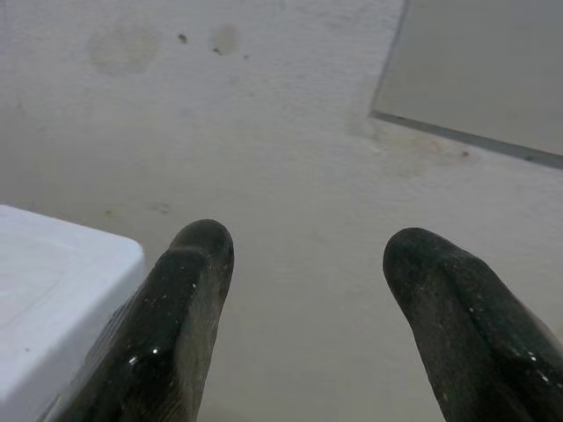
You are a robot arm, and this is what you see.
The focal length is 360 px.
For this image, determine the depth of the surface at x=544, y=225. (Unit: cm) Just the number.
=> 35.1
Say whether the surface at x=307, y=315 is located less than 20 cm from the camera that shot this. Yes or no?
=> no
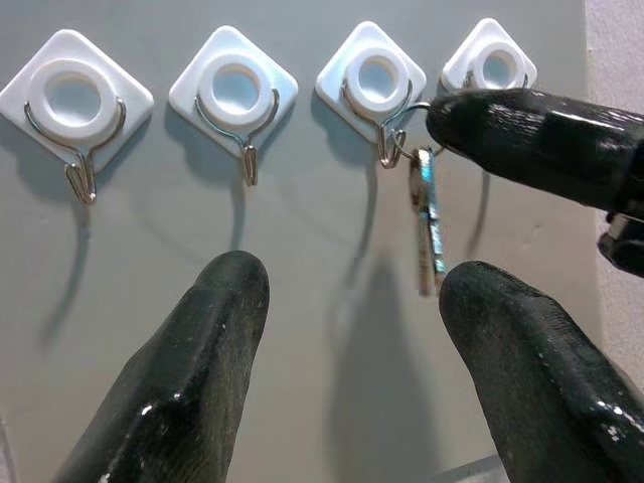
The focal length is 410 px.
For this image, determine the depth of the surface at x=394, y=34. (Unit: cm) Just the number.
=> 18.9
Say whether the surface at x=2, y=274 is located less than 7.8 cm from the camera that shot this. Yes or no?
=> no
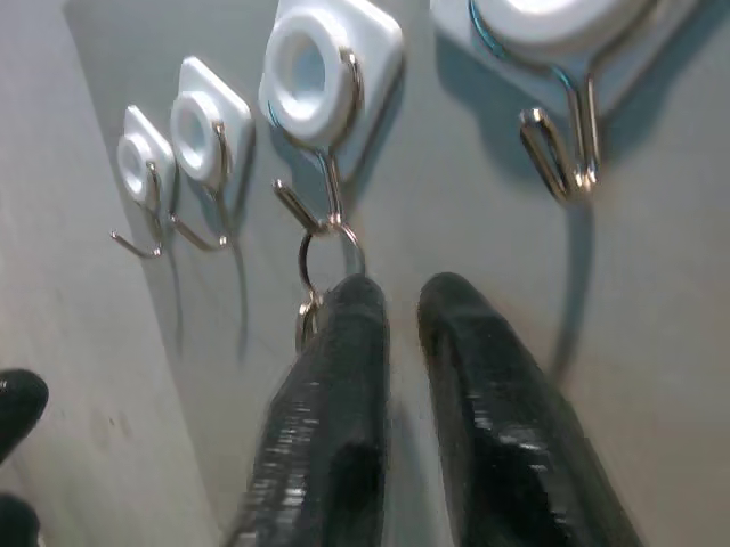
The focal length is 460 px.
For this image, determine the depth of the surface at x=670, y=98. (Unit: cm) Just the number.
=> 6.8
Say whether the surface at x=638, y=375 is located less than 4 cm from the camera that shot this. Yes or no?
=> no
